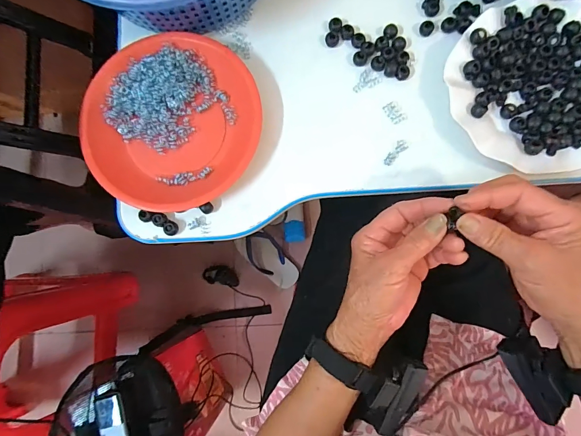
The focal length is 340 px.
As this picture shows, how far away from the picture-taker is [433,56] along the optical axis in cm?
38.7

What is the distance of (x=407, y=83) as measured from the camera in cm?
38.4

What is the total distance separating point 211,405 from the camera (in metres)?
0.808

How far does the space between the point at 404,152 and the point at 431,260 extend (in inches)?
4.84

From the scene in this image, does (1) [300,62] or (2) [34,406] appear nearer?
(1) [300,62]

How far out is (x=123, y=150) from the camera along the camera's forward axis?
0.395 metres

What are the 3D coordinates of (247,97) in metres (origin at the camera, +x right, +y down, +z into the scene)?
(-0.047, -0.131, 0.378)

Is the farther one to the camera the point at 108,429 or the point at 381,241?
the point at 108,429

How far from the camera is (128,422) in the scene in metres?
0.611

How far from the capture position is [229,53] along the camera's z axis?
376 mm

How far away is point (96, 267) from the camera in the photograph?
103.5 cm

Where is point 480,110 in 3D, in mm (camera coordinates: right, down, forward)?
(196, -110, 354)

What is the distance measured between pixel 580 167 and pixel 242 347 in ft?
2.814

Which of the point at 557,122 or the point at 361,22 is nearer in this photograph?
the point at 557,122

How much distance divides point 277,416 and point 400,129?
327mm

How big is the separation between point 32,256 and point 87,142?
86.7 centimetres

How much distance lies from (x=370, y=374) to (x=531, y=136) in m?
0.290

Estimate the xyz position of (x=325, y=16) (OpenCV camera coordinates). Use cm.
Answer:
(4.1, -23.5, 40.8)

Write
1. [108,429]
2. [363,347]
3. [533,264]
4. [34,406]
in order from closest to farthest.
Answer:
[533,264], [363,347], [108,429], [34,406]

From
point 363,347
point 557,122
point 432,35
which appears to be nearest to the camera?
point 363,347

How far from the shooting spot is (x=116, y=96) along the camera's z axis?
0.388 meters

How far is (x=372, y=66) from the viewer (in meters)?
0.388

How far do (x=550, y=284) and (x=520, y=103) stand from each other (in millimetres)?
211
